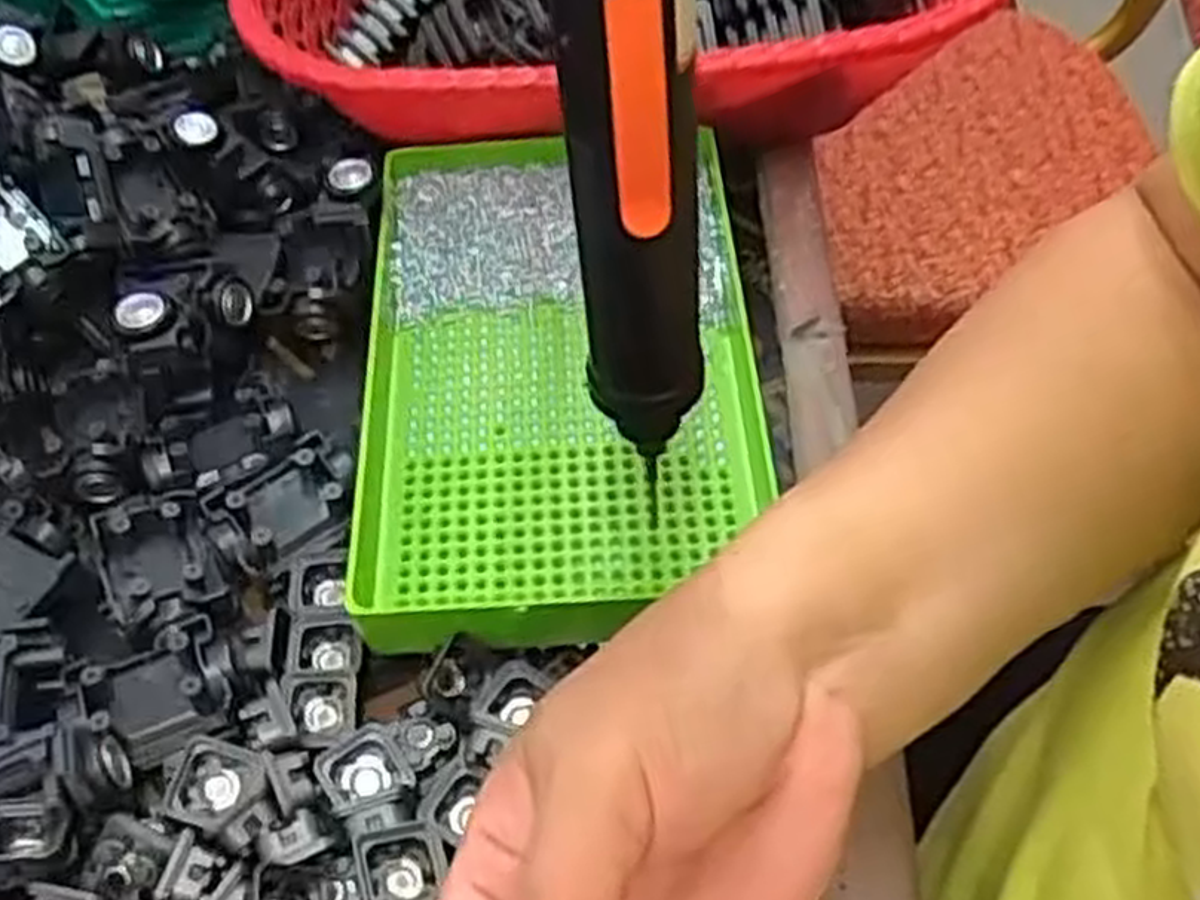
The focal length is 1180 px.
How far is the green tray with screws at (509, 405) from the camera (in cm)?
47.0
